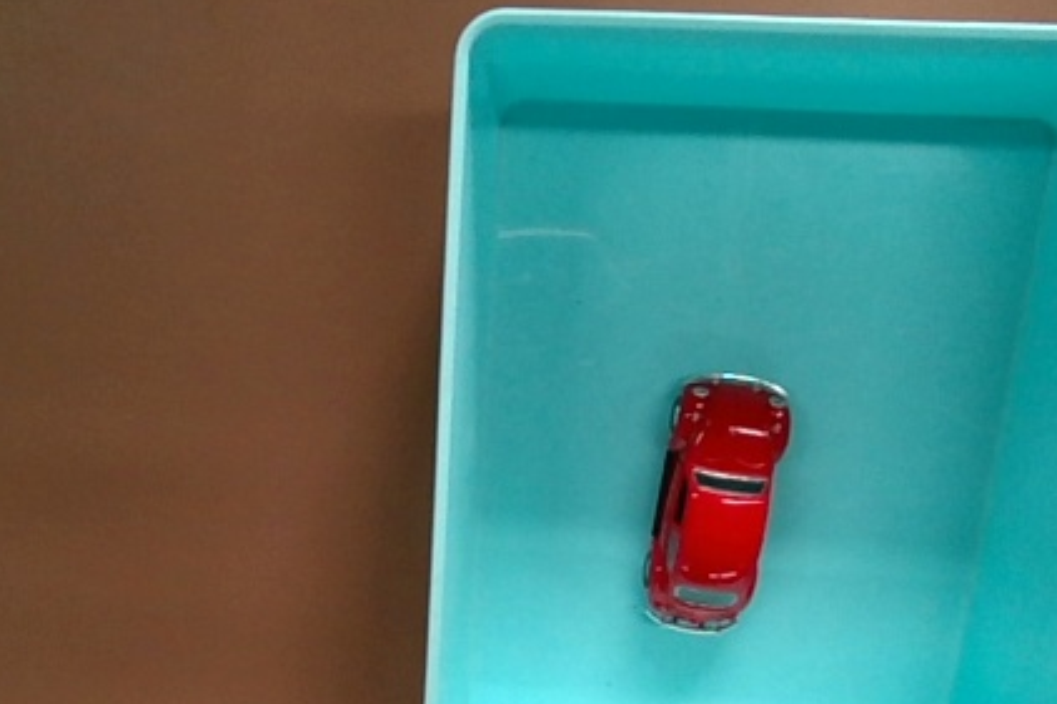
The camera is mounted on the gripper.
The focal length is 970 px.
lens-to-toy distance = 36 cm.
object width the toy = 4 cm.
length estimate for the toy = 10 cm.
